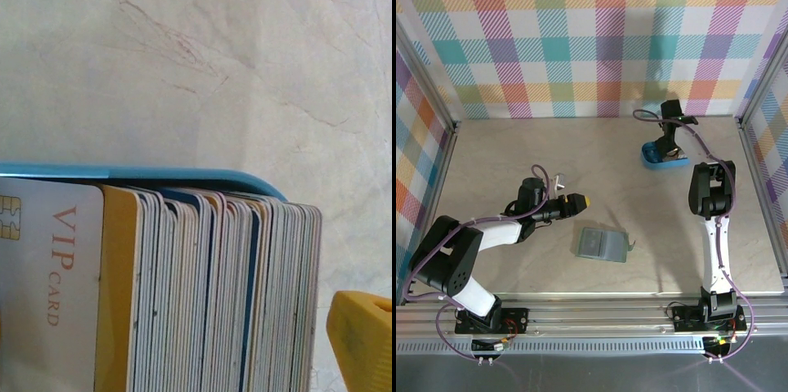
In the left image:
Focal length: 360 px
How far is the white VIP card at (44, 270) from where the fingertips are? Answer: Measured from the fingertips, the white VIP card at (44, 270) is 3.4 centimetres away.
